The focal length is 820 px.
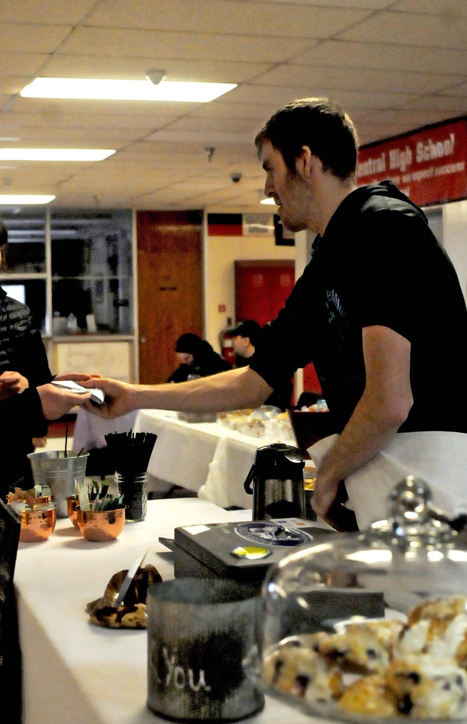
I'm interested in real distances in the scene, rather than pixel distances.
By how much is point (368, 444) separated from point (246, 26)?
2.83m

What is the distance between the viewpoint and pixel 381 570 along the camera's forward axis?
829 millimetres

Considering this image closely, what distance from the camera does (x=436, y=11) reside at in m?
3.61

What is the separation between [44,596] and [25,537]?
16.3 inches

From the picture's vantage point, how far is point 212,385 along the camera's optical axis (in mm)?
2018

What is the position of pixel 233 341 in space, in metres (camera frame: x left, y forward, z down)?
(0.00, 6.84, -0.17)

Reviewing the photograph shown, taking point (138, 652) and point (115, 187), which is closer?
point (138, 652)

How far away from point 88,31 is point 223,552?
321 cm

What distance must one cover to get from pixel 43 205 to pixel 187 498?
29.4ft

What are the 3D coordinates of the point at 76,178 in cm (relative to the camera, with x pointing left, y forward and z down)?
(161, 838, -188)

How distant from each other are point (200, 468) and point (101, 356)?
269 inches

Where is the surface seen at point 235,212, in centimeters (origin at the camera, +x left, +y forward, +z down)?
(-3, 1134, -207)

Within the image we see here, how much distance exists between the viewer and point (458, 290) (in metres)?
1.46

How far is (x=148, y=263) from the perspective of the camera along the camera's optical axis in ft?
36.7

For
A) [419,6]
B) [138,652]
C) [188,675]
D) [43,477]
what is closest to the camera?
[188,675]

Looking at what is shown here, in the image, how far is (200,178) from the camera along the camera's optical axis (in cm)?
848

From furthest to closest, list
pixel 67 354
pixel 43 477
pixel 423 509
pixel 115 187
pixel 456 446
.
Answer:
pixel 67 354 → pixel 115 187 → pixel 43 477 → pixel 456 446 → pixel 423 509

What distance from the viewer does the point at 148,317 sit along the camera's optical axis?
1129 cm

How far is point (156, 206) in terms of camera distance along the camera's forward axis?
1095 cm

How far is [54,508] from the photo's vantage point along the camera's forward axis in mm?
1888

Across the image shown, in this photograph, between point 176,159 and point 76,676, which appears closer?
point 76,676

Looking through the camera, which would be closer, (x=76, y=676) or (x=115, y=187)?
(x=76, y=676)

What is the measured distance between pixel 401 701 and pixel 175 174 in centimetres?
778
